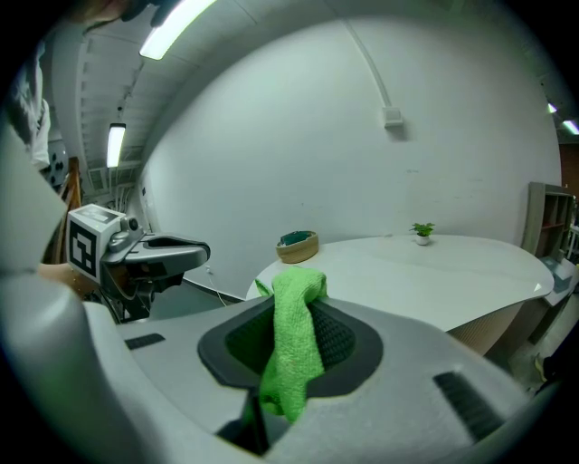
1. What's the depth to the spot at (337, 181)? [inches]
25.9 in
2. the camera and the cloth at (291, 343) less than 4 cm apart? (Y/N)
N
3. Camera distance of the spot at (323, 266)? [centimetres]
50.9 cm
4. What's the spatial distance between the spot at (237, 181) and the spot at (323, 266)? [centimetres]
79.7 cm
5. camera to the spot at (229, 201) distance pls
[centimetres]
98.1 cm
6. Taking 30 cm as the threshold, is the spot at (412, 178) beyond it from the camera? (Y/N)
Y
